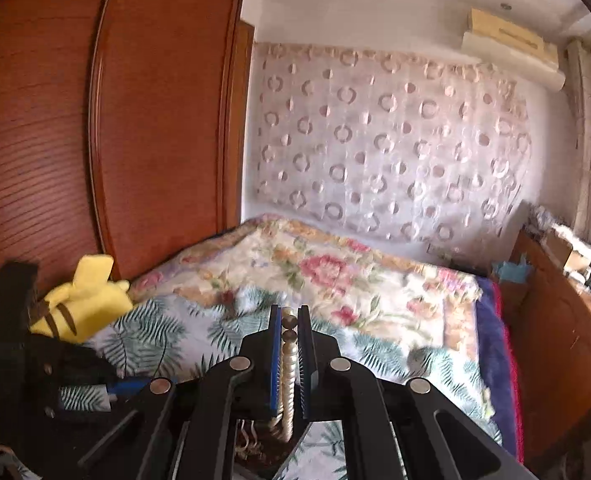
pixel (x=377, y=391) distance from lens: 6.6 centimetres
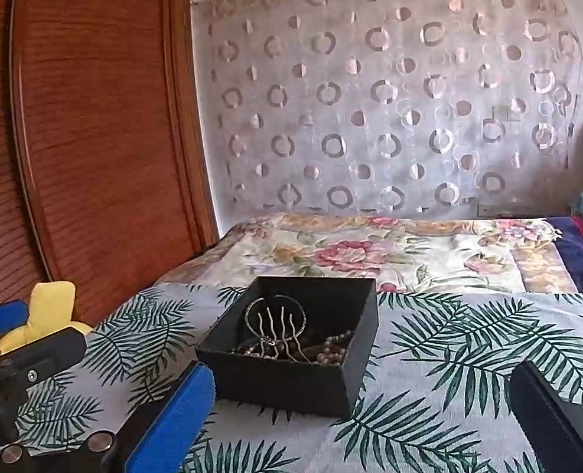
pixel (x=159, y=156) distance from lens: 131.5 centimetres
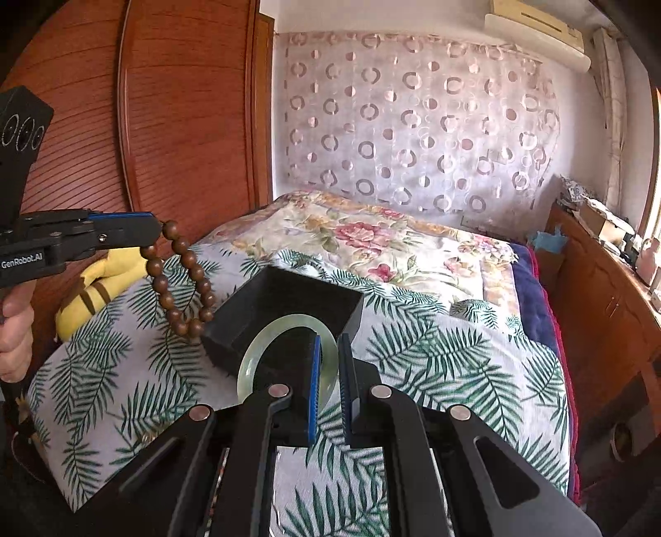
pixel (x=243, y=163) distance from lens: 121.2 centimetres
